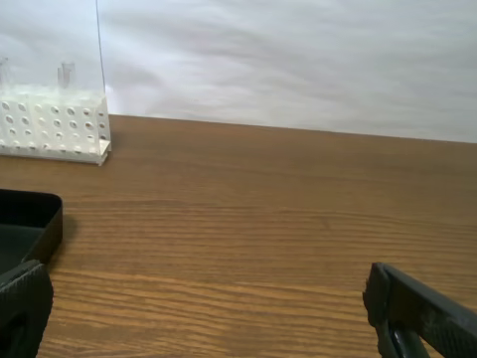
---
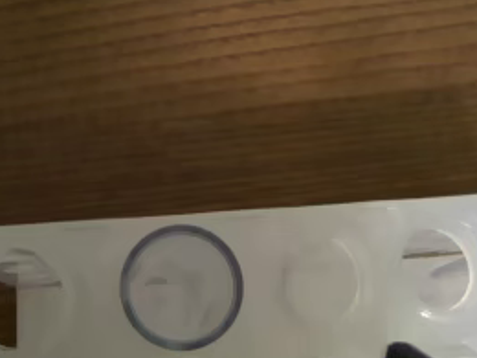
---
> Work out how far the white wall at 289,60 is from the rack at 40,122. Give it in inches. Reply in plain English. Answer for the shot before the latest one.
It's about 16.3 inches.
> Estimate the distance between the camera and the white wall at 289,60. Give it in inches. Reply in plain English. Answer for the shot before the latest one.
Depth: 22.8 inches.
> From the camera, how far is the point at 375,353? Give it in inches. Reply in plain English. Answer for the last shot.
It's roughly 4.9 inches from the lens.
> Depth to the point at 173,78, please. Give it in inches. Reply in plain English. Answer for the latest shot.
It's roughly 9.0 inches from the lens.
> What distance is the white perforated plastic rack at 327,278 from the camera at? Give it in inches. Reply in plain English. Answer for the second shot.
About 4.9 inches from the camera.
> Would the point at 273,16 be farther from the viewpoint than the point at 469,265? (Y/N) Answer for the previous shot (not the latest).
Y
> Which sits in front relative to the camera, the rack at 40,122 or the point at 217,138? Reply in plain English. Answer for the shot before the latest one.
I'd say the rack at 40,122.
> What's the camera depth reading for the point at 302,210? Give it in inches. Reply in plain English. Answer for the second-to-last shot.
16.7 inches.
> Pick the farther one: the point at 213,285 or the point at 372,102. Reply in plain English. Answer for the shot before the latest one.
The more distant is the point at 372,102.
